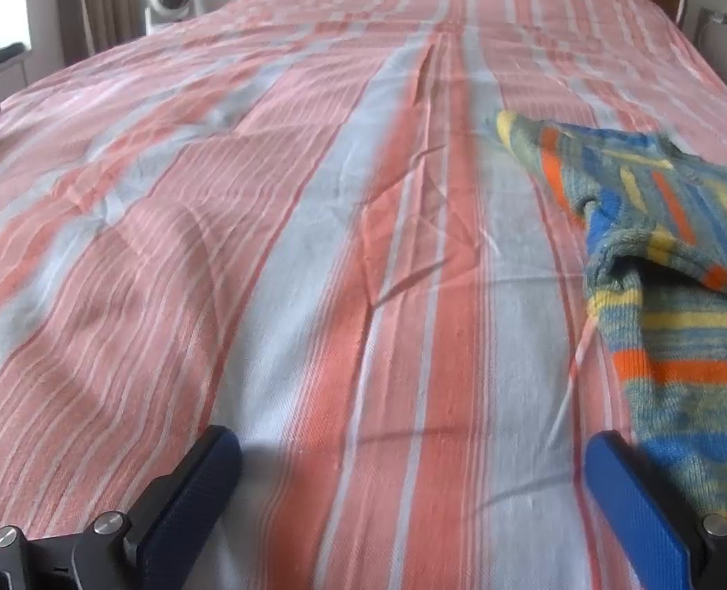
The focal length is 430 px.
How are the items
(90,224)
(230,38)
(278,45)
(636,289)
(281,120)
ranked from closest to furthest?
(636,289) → (90,224) → (281,120) → (278,45) → (230,38)

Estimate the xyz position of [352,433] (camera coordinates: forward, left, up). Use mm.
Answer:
(99, 3, -34)

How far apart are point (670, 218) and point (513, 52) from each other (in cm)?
44.8

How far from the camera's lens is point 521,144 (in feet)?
0.701

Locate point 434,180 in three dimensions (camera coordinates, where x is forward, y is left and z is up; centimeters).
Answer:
(19.5, -3.3, 5.5)

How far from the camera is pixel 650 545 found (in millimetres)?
57

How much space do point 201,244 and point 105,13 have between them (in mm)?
2099

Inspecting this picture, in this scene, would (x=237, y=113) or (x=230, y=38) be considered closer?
(x=237, y=113)

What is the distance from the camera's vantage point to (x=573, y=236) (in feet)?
0.534

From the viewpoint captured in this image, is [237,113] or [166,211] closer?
[166,211]

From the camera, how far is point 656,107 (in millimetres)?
367

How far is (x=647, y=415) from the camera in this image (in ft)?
0.308

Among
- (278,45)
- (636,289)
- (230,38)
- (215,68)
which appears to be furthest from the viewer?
(230,38)

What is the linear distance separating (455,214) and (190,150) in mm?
159

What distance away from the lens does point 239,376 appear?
0.112 meters

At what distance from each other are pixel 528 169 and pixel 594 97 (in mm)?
246

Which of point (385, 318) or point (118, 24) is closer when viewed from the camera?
point (385, 318)

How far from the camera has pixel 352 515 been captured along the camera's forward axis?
0.084 metres

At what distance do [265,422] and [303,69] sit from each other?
34.4cm

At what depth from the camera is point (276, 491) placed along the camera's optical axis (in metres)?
0.088

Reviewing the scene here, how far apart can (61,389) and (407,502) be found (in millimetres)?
108

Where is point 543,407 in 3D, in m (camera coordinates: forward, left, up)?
(0.103, -0.048, -0.030)

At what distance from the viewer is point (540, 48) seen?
56.8cm
